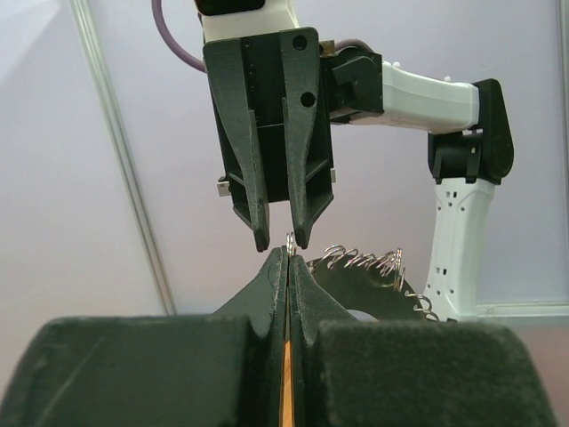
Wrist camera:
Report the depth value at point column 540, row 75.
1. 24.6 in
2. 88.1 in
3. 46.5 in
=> 1
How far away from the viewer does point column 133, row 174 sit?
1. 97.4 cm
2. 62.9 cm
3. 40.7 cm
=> 1
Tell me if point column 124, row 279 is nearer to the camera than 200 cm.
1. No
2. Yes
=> 2
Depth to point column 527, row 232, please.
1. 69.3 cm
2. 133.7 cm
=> 1
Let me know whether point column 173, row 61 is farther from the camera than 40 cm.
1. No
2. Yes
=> 2
